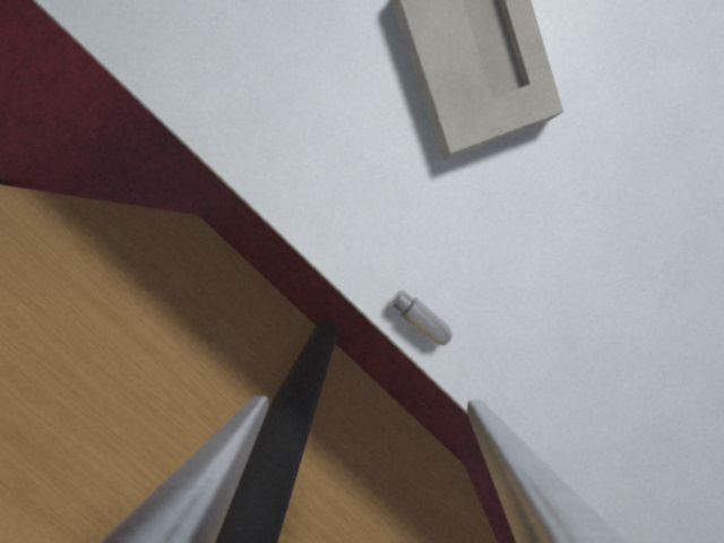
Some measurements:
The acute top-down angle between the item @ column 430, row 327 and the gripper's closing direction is 40°.
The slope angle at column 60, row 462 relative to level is 90°.
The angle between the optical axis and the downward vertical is 5°.
